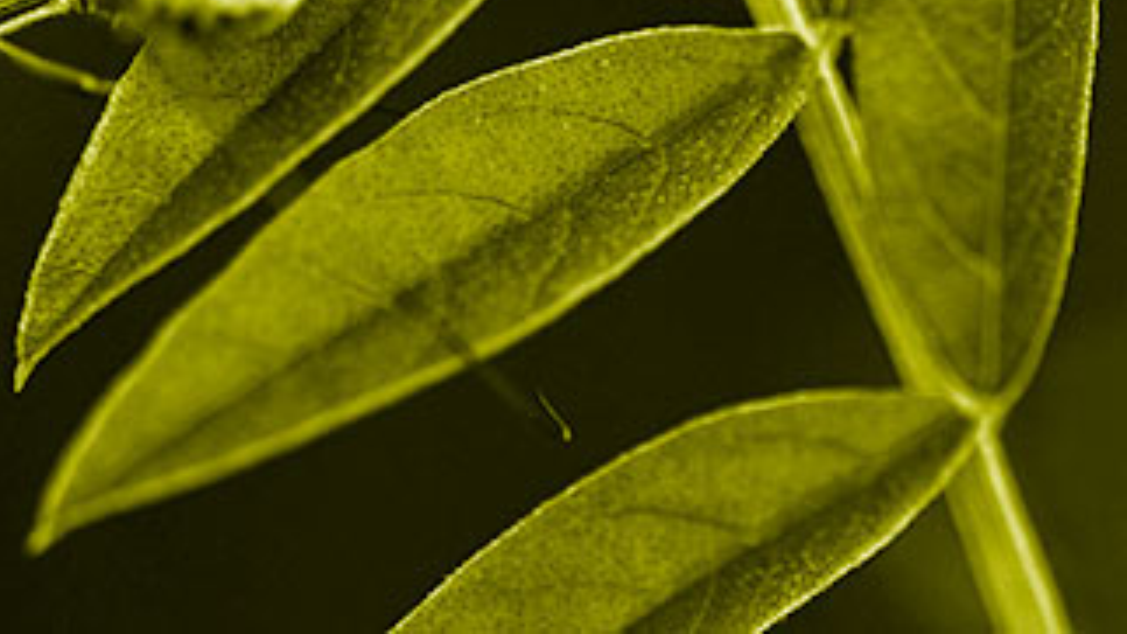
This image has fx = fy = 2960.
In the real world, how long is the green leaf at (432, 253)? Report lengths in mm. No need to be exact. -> 16
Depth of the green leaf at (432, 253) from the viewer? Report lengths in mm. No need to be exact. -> 53
